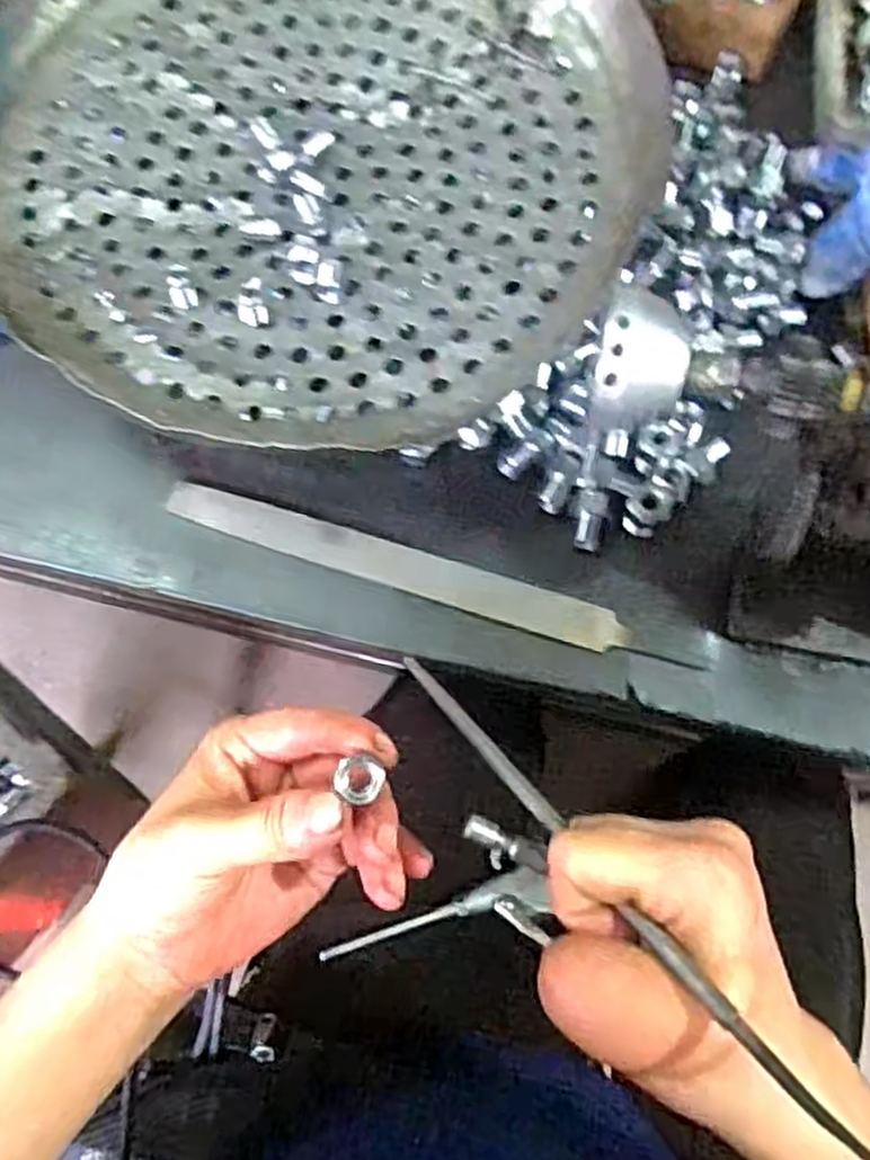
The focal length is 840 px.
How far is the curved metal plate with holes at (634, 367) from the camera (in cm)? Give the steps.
Opposite edges: (641, 286), (612, 431)
Actual size ≈ 5.3 cm
Size in pixels = √((641 - 612)² + (431 - 286)²) = 148 px
Depth = focal length × actual size / size in pixels = 840 × 5.3 / 148 = 30.1 cm
